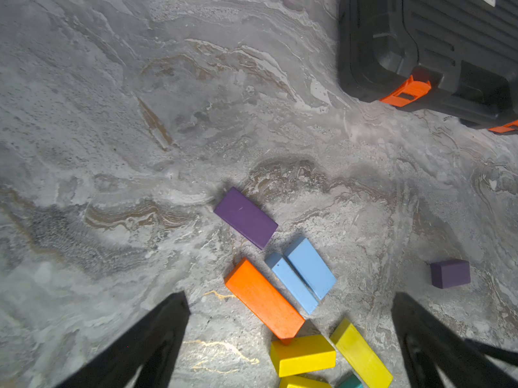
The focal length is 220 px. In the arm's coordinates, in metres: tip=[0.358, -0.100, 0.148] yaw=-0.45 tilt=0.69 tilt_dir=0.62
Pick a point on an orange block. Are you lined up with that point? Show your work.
Orange block: at (247, 285)
Spot straight below the gripper: (240, 253)
Error right in the picture ≈ 0.005 m
Error up in the picture ≈ -0.025 m
Picture right, in the arm's axes = (cos(yaw), sin(yaw)) = (cos(-0.45), sin(-0.45)) = (0.900, -0.435)
Picture up, in the arm's axes = (-sin(yaw), cos(yaw)) = (0.435, 0.900)
Move = error right * picture right + error up * picture up = 0.005 * (0.900, -0.435) + (-0.025) * (0.435, 0.900) = (-0.006, -0.025) m
Goal = tip + move = (0.358, -0.100) + (-0.006, -0.025) = (0.352, -0.125) m
Distance to move = sqrt((-0.006)^2 + (-0.025)^2) = 0.026 m
Lined up (within 0.02 m)? 0.026 >= 0.02, so no
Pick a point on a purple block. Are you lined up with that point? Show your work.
Purple block: at (234, 209)
Spot straight below the gripper: (240, 253)
Error right in the picture ≈ -0.009 m
Error up in the picture ≈ 0.041 m
Picture right, in the arm's axes = (cos(yaw), sin(yaw)) = (cos(-0.45), sin(-0.45)) = (0.900, -0.435)
Picture up, in the arm's axes = (-sin(yaw), cos(yaw)) = (0.435, 0.900)
Move = error right * picture right + error up * picture up = -0.009 * (0.900, -0.435) + 0.041 * (0.435, 0.900) = (0.010, 0.041) m
Goal = tip + move = (0.358, -0.100) + (0.010, 0.041) = (0.368, -0.059) m
Distance to move = sqrt(0.010^2 + 0.041^2) = 0.042 m
Lined up (within 0.02 m)? 0.042 >= 0.02, so no
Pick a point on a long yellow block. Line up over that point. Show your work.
Long yellow block: at (347, 338)
Spot straight below the gripper: (240, 253)
Error right in the picture ≈ 0.117 m
Error up in the picture ≈ -0.092 m
Picture right, in the arm's axes = (cos(yaw), sin(yaw)) = (cos(-0.45), sin(-0.45)) = (0.900, -0.435)
Picture up, in the arm's axes = (-sin(yaw), cos(yaw)) = (0.435, 0.900)
Move = error right * picture right + error up * picture up = 0.117 * (0.900, -0.435) + (-0.092) * (0.435, 0.900) = (0.065, -0.134) m
Goal = tip + move = (0.358, -0.100) + (0.065, -0.134) = (0.423, -0.234) m
Distance to move = sqrt(0.065^2 + (-0.134)^2) = 0.149 m
Already lined up (within 0.02 m)? 0.149 >= 0.02, so no
